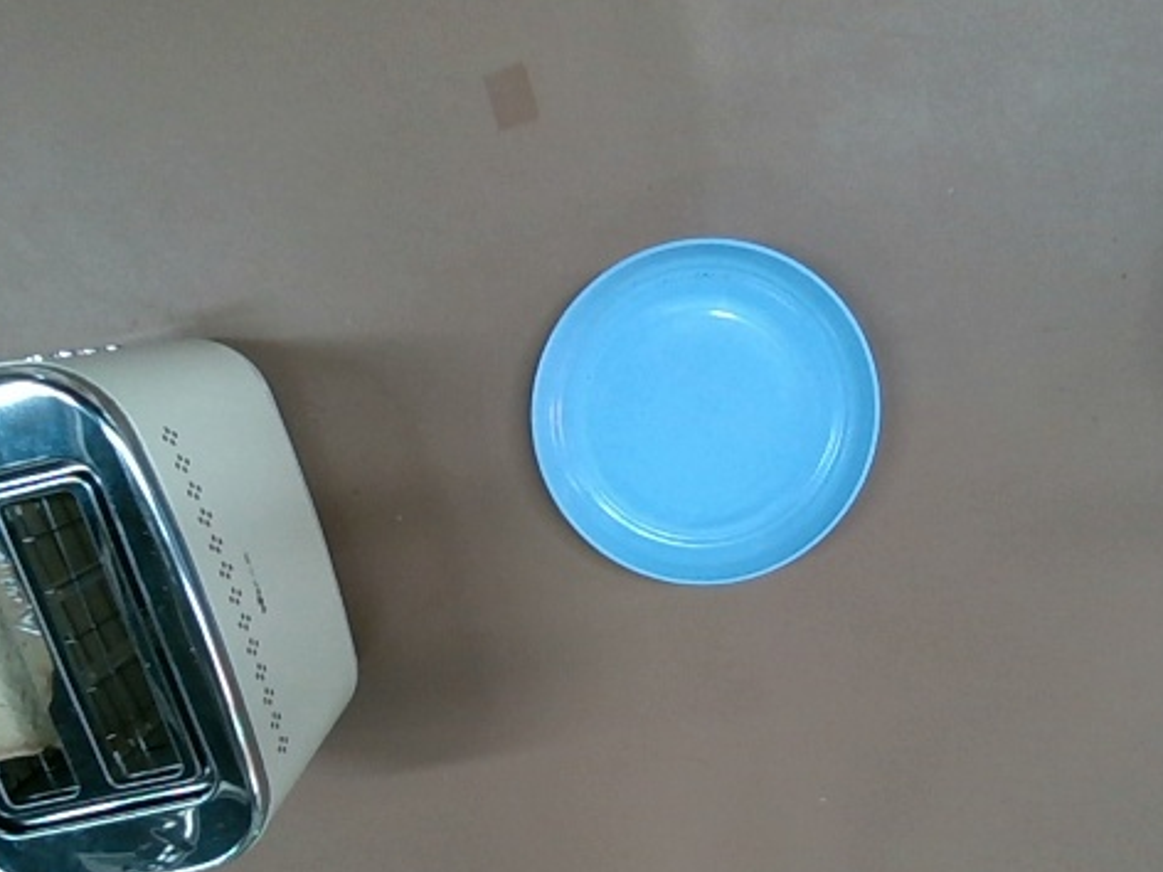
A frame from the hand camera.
Q: If you were moving the toaster instead, would you move it left or right, as the camera sees it, to put it dead centre?
A: right
Q: In a 1x2 grid whose cells are indexed by increasing x, which cell contains the toaster, column 0 or column 1?
A: column 0
